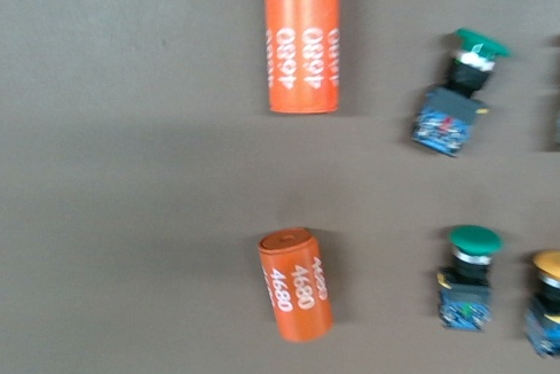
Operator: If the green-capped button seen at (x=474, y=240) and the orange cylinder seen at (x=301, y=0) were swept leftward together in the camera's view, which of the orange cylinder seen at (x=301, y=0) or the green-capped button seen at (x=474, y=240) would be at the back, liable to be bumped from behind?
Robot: the green-capped button
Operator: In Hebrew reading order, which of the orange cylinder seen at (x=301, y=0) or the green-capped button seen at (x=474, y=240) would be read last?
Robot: the orange cylinder
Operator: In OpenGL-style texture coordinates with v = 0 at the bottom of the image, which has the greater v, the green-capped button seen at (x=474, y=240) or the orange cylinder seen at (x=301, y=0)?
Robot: the orange cylinder
